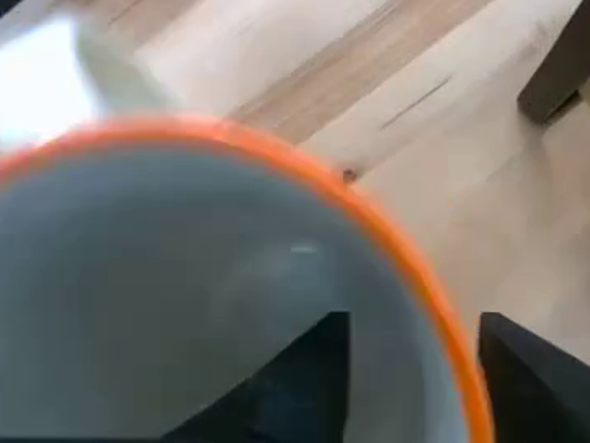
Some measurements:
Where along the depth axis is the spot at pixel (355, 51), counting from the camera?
17.0 centimeters from the camera.
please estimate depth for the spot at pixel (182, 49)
Its depth is about 18.1 centimeters.
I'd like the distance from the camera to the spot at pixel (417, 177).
16.4 centimeters from the camera.
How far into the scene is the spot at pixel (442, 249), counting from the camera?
Depth: 16.1 centimeters.
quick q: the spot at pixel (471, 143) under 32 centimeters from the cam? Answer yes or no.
yes
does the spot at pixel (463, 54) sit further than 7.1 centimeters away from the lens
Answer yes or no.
yes
